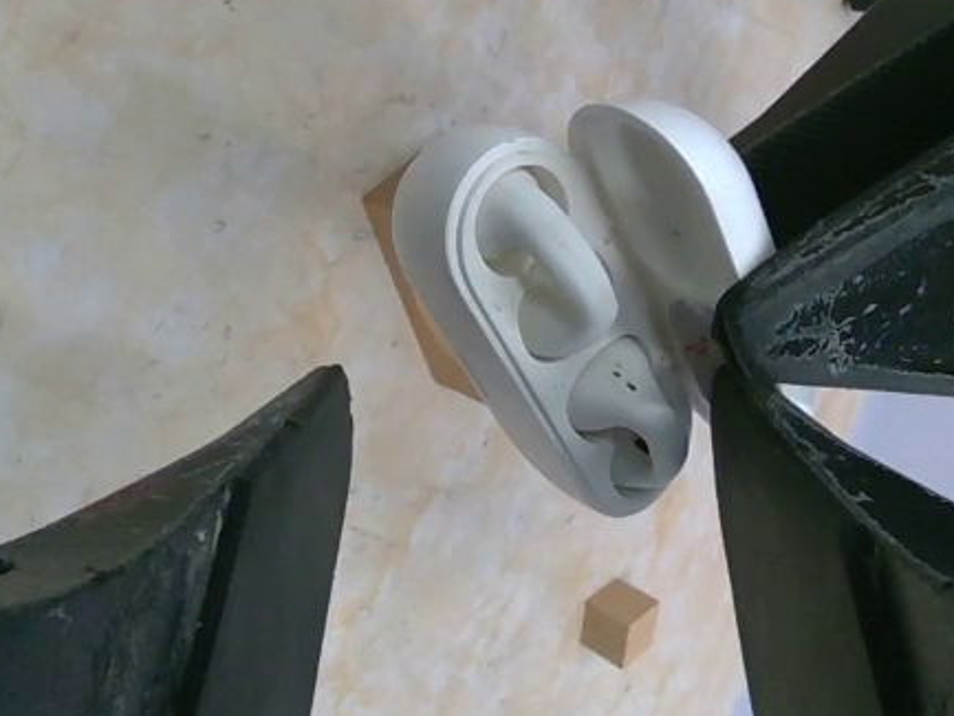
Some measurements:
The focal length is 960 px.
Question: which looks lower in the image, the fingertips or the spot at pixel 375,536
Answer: the spot at pixel 375,536

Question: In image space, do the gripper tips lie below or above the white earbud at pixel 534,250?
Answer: below

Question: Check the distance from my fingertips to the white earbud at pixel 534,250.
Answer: 1.5 inches

